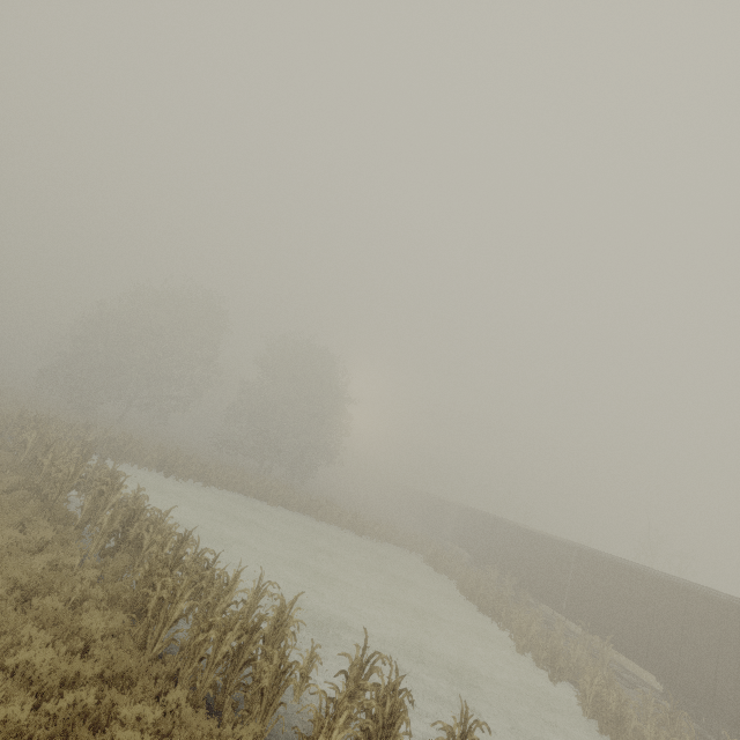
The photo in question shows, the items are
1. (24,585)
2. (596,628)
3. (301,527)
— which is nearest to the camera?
(24,585)

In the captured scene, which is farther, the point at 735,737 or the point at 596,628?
the point at 596,628

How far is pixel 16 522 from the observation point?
10180 millimetres

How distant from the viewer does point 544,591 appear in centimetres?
2211

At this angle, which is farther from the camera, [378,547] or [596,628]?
[378,547]

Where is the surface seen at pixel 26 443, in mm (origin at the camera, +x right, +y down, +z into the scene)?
(-14752, 3149, 15867)

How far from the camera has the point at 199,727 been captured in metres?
5.84

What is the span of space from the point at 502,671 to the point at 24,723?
16.3 meters

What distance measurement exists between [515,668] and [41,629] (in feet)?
57.1

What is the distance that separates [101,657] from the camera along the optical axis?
22.4 feet

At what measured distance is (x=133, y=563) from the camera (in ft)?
36.0

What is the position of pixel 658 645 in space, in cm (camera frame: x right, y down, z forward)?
(1160, 1109, 1488)

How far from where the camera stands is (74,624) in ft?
23.4

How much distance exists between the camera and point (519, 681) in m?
14.8

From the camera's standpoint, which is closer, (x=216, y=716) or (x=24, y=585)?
(x=216, y=716)

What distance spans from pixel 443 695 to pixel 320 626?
436 centimetres

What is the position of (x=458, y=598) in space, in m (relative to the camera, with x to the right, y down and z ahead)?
(6.00, 15.49, 25.09)

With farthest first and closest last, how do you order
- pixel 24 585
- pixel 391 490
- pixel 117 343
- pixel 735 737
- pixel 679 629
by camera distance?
pixel 391 490 > pixel 117 343 > pixel 679 629 > pixel 735 737 > pixel 24 585

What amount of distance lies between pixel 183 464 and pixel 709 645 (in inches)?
1198

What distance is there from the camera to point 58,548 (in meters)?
9.98
